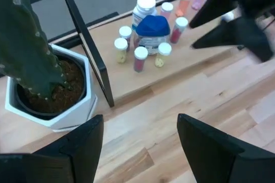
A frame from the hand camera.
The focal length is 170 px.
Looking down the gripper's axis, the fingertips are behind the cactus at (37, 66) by 82 mm.
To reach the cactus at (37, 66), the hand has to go left.
